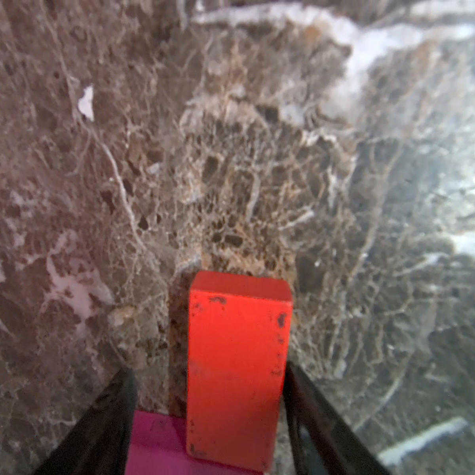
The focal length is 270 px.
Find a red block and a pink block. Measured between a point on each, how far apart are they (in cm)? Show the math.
Red block: pixel (240, 307), depth ≈ 7.5 cm
Pink block: pixel (158, 456), depth ≈ 9.6 cm
Difference across the image ≈ 6.2 cm
Depth difference = 9.6 - 7.5 = 2.1 cm
Straight-line distance = √(difference across the image² + depth difference²) = √(6.2² + 2.1²) = 6.5 cm
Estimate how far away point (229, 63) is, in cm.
7.5
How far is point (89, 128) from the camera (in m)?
0.087
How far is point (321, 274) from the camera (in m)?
0.085
